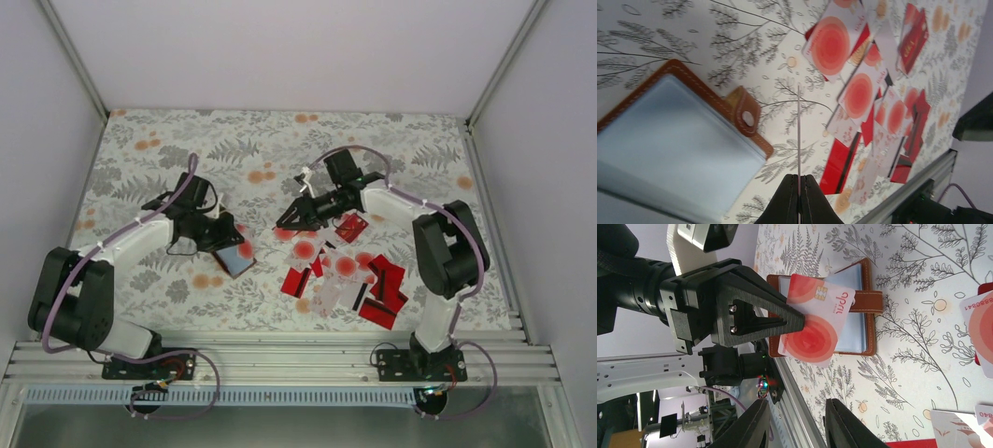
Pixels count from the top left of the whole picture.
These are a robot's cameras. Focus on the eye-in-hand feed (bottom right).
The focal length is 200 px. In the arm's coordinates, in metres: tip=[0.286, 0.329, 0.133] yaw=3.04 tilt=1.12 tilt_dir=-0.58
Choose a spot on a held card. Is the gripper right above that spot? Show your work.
Held card: at (816, 317)
Where the gripper would land: (945, 378)
Error right in the image ≈ -0.065 m
Error up in the image ≈ 0.050 m
Image right, in the arm's axes = (cos(yaw), sin(yaw)) = (cos(3.04), sin(3.04)) = (-0.995, 0.101)
Image up, in the arm's axes = (-sin(yaw), cos(yaw)) = (-0.101, -0.995)
Move = error right × image right + error up × image up = -0.065 × (-0.995, 0.101) + 0.050 × (-0.101, -0.995) = (0.060, -0.056) m
Goal = tip + move = (0.286, 0.329) + (0.060, -0.056) = (0.346, 0.273) m
Distance to move = √(0.060² + (-0.056)²) = 0.082 m
Lined up (within 0.02 m)? 0.082 ≥ 0.02, so no
